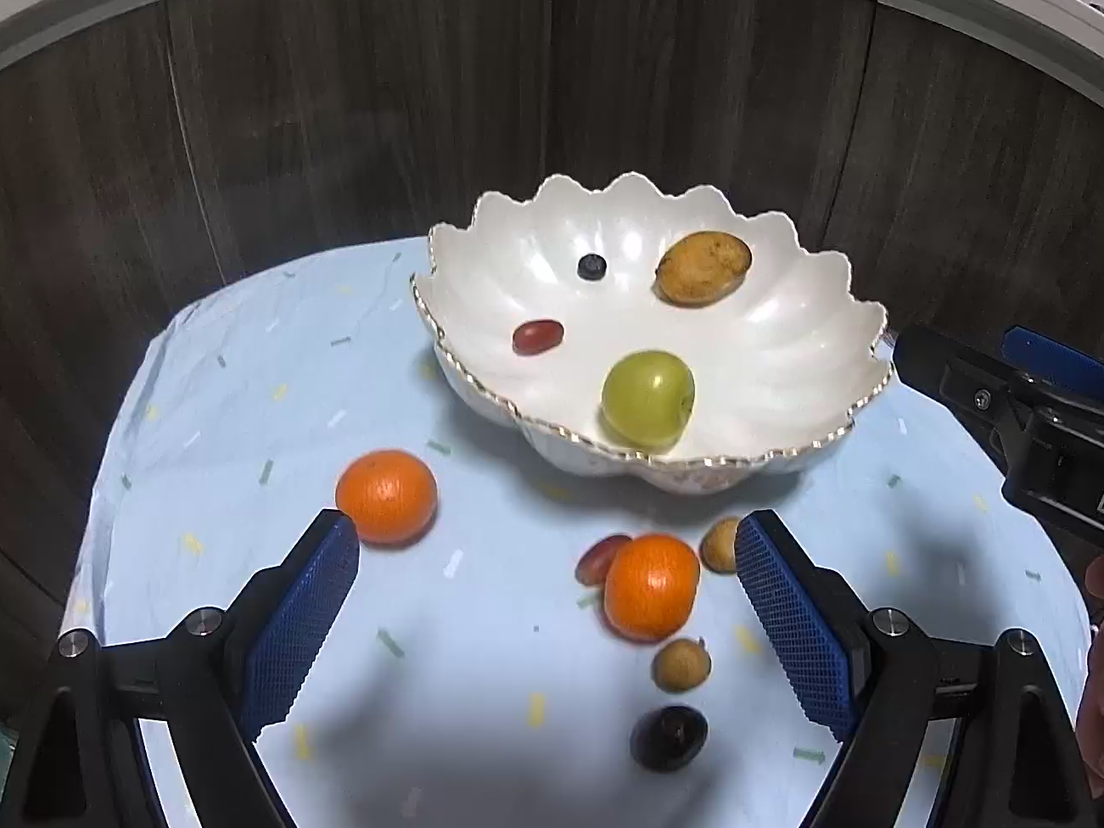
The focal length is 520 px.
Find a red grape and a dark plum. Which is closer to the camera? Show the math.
Red grape: pixel (536, 334), depth: about 31.8 cm
Dark plum: pixel (669, 736), depth: about 14.9 cm
Compare the depths: 14.9 < 31.8
Answer: dark plum
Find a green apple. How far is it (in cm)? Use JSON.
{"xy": [647, 398], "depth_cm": 24.8}
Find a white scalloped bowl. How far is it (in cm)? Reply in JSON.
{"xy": [798, 341], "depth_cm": 32.5}
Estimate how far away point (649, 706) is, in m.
0.177
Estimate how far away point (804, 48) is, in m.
0.371
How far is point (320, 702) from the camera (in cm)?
16.8
